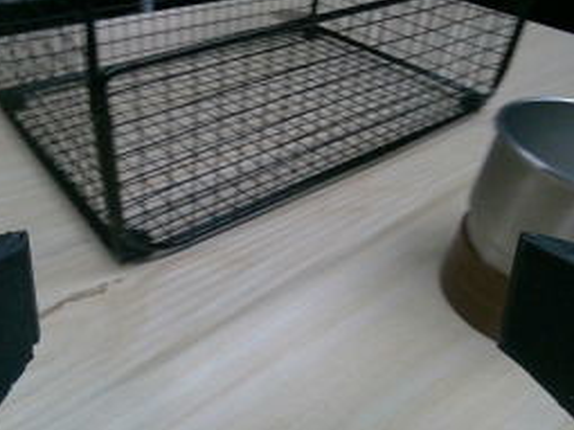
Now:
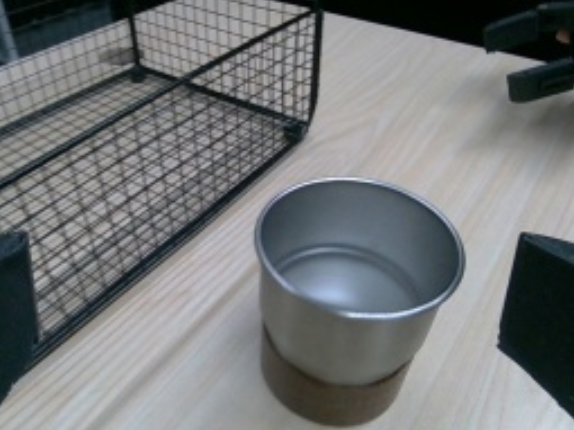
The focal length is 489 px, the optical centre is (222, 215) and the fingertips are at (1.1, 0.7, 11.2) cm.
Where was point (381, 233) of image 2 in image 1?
out of view
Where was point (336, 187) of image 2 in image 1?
out of view
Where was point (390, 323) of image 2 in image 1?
out of view
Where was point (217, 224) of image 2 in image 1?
[390, 162]
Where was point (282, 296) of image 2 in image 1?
[524, 177]
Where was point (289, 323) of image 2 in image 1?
[519, 211]
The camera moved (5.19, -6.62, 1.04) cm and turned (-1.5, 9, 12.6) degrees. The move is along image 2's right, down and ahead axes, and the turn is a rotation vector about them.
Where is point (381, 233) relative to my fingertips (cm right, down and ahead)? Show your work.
Same point in image 1: out of view, so can't triangulate
Estimated depth: about 22.2 cm
Right of the camera = (x - centre x) * depth / focal length = (381 - 222) * 22.2 / 489 = 7.2 cm
Down from the camera = (y - centre y) * depth / focal length = (233 - 215) * 22.2 / 489 = 0.8 cm
Offset = (right, down, depth) - fingertips = (7.2, 0.8, 22.2) - (1.1, 0.7, 11.2) = (6.1, 0.1, 11.0) cm
Would the fingertips close on that exact spot? no
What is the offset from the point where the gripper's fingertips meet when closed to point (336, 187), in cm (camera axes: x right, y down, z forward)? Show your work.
Same point in image 1: out of view, so can't triangulate
Estimated depth: about 21.7 cm
Right of the camera = (x - centre x) * depth / focal length = (336 - 222) * 21.7 / 489 = 5.1 cm
Down from the camera = (y - centre y) * depth / focal length = (187 - 215) * 21.7 / 489 = -1.2 cm
Offset = (right, down, depth) - fingertips = (5.1, -1.2, 21.7) - (1.1, 0.7, 11.2) = (4.0, -1.9, 10.5) cm
Would the fingertips close on that exact spot? no
